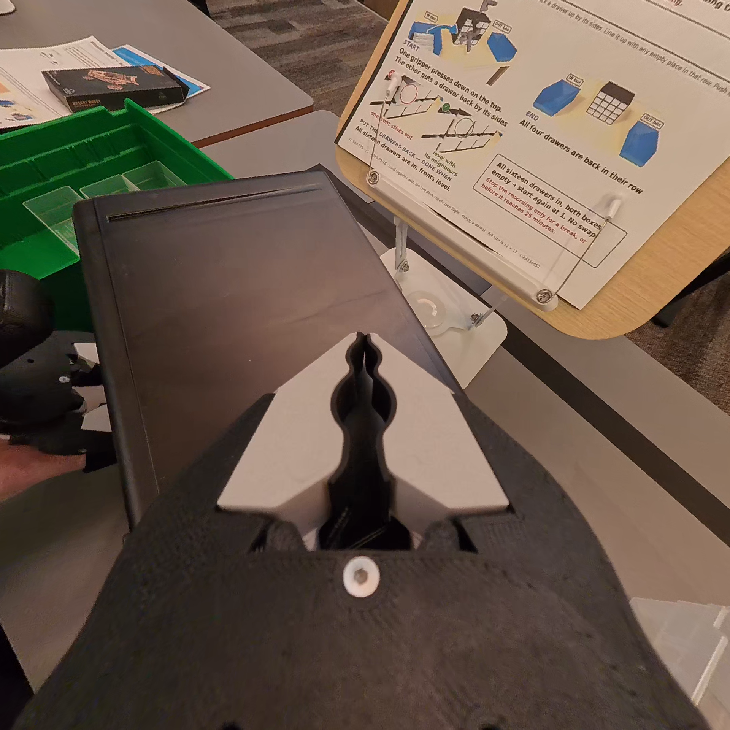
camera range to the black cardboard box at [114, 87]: 51.2cm
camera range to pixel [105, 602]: 5.0cm
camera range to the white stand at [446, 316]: 44.9cm
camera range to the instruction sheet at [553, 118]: 25.1cm
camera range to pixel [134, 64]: 61.0cm
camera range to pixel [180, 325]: 14.9cm
